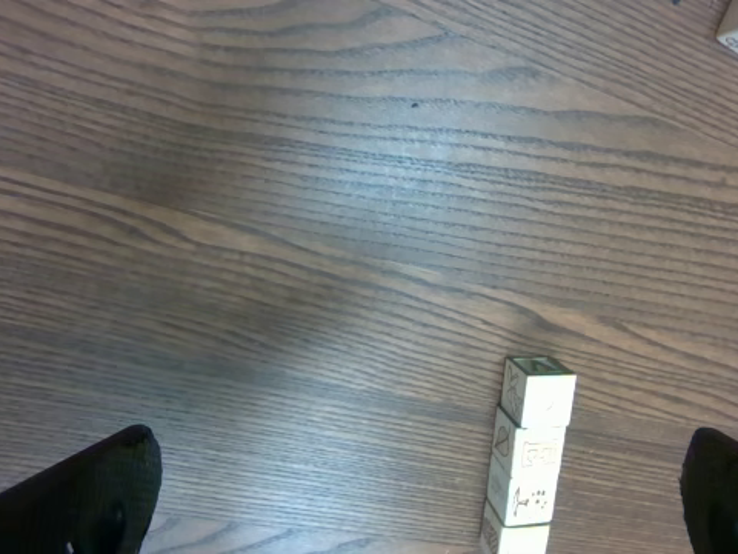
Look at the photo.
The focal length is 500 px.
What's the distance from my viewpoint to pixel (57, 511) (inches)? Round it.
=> around 3 in
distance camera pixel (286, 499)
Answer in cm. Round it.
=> around 28 cm
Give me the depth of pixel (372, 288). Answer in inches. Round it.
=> around 11 in
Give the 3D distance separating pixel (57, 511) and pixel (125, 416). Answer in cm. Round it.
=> around 21 cm
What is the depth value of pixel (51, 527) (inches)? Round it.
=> around 3 in
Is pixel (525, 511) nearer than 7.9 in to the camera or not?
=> no
